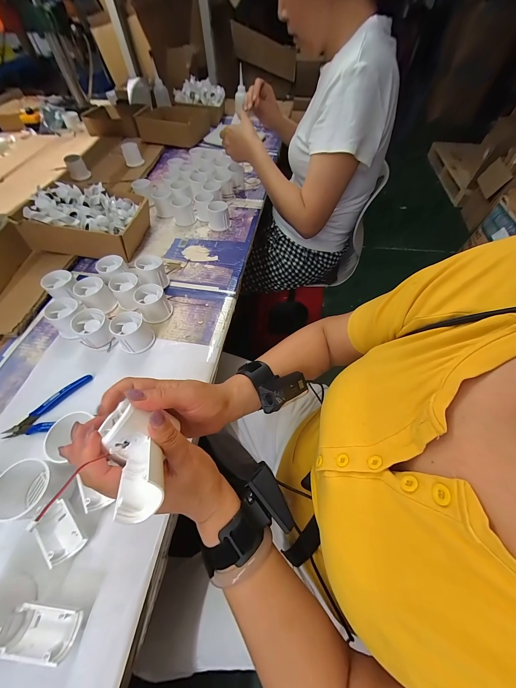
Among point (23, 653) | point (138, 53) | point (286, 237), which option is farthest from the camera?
point (138, 53)

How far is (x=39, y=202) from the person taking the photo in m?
0.501

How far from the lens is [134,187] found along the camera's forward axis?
0.652m

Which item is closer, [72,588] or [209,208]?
[72,588]

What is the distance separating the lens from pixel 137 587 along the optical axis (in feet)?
0.838

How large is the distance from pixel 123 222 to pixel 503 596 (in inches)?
29.63

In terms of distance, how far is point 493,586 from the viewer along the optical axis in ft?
0.412

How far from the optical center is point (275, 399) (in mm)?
263

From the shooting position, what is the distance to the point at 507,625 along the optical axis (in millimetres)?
117

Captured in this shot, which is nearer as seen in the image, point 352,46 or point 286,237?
point 352,46

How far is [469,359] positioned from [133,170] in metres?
1.066

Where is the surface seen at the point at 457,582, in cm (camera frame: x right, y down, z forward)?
(11.6, 13.8, 13.8)

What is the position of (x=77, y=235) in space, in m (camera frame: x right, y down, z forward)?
(-0.370, -0.222, 0.487)

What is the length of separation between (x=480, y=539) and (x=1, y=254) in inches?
32.34

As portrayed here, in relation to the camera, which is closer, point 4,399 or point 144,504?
point 144,504

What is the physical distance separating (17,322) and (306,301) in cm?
84.7

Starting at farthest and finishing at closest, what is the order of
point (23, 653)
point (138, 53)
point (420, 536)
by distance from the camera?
1. point (138, 53)
2. point (23, 653)
3. point (420, 536)

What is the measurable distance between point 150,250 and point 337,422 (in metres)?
0.566

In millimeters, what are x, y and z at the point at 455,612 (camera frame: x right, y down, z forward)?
(111, 151, 134)

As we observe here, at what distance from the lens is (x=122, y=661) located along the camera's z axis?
232mm

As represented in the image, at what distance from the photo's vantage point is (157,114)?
953mm

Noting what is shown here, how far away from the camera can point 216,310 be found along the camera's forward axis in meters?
0.463

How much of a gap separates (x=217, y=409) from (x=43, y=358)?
36.0cm
